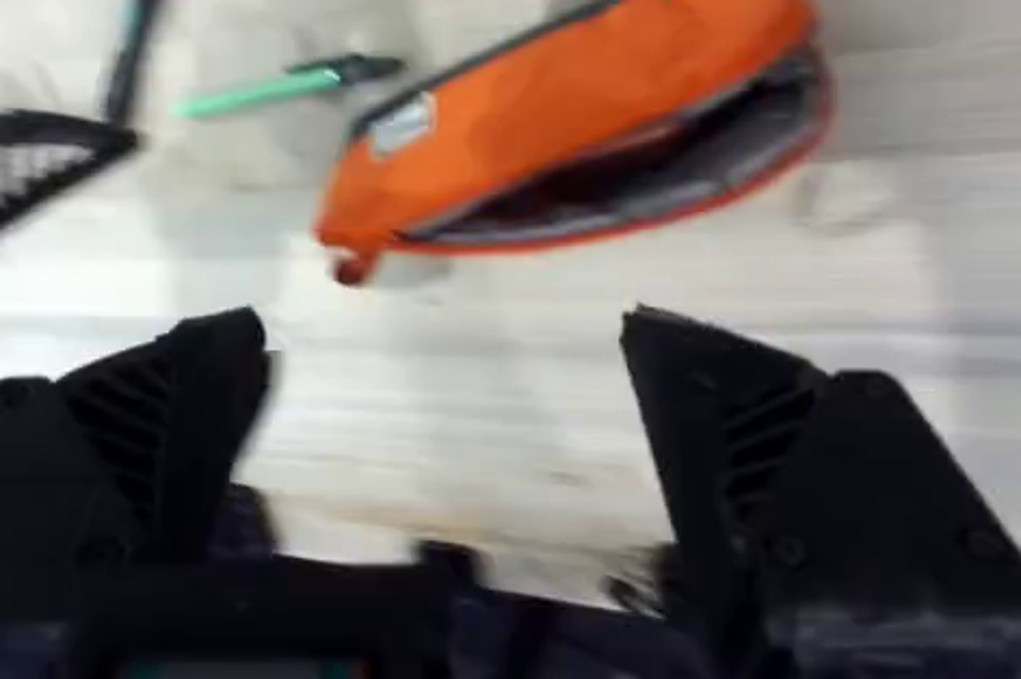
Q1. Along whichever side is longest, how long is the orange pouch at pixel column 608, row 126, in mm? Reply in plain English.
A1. The estimated length of the orange pouch at pixel column 608, row 126 is 209 mm.

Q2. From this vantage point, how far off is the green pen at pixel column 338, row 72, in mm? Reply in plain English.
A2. The green pen at pixel column 338, row 72 is at a depth of 406 mm.

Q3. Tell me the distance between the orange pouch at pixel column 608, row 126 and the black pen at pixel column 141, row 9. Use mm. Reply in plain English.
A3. The distance separating the orange pouch at pixel column 608, row 126 and the black pen at pixel column 141, row 9 is roughly 289 mm.

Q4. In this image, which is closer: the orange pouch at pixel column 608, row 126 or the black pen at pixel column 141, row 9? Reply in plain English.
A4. Of the orange pouch at pixel column 608, row 126 and the black pen at pixel column 141, row 9, the one in front from the camera's view is the orange pouch.

